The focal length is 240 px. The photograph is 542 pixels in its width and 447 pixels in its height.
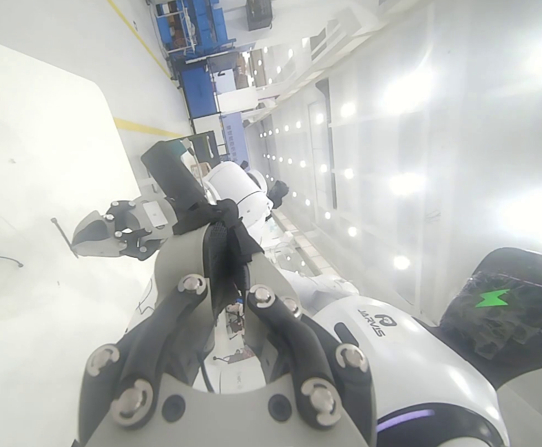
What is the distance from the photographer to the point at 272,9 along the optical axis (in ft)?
15.481

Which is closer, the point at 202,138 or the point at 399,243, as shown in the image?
the point at 202,138

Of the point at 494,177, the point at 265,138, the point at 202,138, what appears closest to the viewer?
the point at 202,138

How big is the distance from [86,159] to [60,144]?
0.261 ft

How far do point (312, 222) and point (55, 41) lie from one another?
6.256 m

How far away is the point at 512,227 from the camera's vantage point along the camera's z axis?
376.3 centimetres

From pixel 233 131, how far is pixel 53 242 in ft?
20.237

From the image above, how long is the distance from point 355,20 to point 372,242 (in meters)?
4.164

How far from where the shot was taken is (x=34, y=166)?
1.225 feet

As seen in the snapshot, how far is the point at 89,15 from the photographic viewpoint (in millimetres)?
2132

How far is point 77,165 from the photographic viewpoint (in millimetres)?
495

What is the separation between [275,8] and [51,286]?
5903 mm

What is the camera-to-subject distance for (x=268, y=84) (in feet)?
21.000

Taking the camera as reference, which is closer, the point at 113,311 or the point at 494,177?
the point at 113,311

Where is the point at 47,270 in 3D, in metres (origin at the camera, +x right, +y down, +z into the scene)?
(-0.369, 0.078, 0.349)

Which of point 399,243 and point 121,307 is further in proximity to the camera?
point 399,243

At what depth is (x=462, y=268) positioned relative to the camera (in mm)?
4336

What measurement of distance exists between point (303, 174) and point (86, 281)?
22.176 ft

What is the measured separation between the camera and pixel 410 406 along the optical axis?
1.260 feet

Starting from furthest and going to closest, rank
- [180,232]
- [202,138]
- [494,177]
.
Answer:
[494,177] > [202,138] > [180,232]

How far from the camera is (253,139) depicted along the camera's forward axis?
6.653m

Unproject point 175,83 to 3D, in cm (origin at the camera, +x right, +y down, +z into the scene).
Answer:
(-218.1, -310.1, 533.1)

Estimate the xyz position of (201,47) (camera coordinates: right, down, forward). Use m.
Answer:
(-1.473, -3.574, 4.987)
